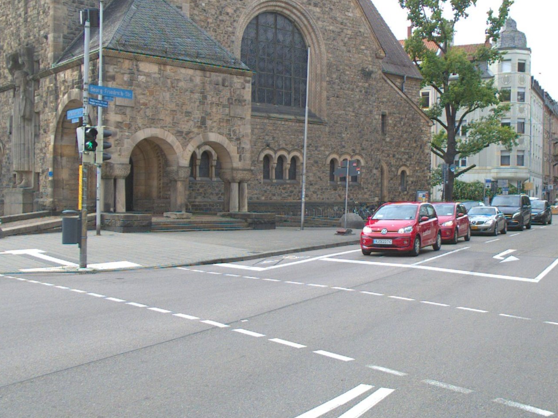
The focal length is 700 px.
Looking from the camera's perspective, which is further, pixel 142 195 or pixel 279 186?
pixel 279 186

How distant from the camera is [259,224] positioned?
98.2ft

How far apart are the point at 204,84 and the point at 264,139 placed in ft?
37.1

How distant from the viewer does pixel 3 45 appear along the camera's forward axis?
36.9 meters

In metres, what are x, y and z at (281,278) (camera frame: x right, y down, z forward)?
(0.06, 1.35, 14.20)

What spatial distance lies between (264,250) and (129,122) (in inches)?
399

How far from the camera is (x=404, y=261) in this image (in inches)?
691

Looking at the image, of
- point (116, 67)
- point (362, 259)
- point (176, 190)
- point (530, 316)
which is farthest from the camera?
point (176, 190)

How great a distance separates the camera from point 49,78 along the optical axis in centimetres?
3182

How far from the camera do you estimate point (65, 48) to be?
31.8m

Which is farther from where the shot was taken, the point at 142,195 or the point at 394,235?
the point at 142,195

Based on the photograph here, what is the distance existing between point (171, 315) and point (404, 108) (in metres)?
43.0

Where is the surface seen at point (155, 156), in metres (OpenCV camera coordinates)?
(-6.10, -2.51, 34.78)

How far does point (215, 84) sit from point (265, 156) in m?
11.6

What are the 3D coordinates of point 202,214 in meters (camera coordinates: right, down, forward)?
(-3.85, 0.28, 35.33)

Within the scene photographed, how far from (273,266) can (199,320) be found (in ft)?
27.0

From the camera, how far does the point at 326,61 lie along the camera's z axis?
44.0 m

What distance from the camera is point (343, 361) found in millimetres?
6683

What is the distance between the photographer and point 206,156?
39.0 m

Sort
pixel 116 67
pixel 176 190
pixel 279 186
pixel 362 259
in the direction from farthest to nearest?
pixel 279 186, pixel 176 190, pixel 116 67, pixel 362 259

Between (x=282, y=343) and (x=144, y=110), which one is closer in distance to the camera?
(x=282, y=343)

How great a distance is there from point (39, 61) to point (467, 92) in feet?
154

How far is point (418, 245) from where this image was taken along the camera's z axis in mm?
19429
